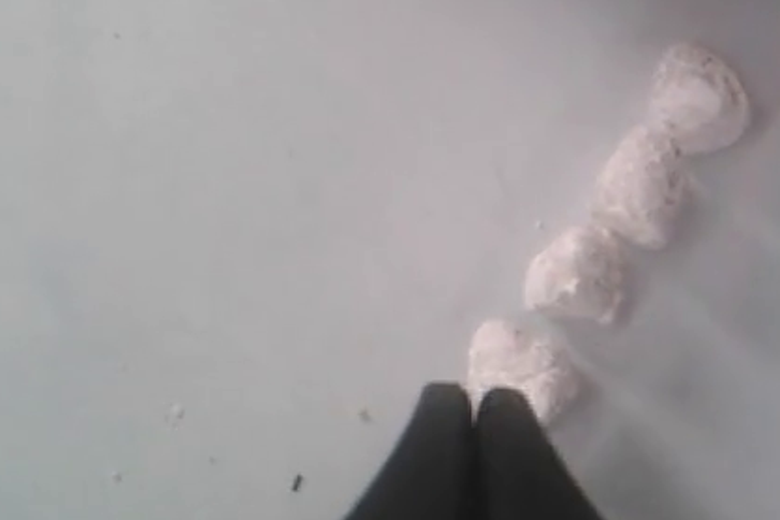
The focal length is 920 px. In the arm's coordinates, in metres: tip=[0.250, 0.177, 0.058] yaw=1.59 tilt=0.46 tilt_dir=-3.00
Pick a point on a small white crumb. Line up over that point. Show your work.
Small white crumb: pixel (578, 274)
Going straight down, the gripper lands at: (482, 427)
Gap right in the picture ≈ 0.017 m
Gap up in the picture ≈ 0.028 m
Picture right, in the arm's axes = (cos(yaw), sin(yaw)) = (cos(1.59), sin(1.59)) = (-0.019, 1.000)
Picture up, in the arm's axes = (-sin(yaw), cos(yaw)) = (-1.000, -0.019)
Move = gap right × picture right + gap up × picture up = 0.017 × (-0.019, 1.000) + 0.028 × (-1.000, -0.019) = (-0.028, 0.016) m
Target = tip + move = (0.250, 0.177) + (-0.028, 0.016) = (0.222, 0.193) m
Distance to move = √((-0.028)² + 0.016²) = 0.032 m
Lined up before moving (within 0.02 m)? 0.032 ≥ 0.02, so no
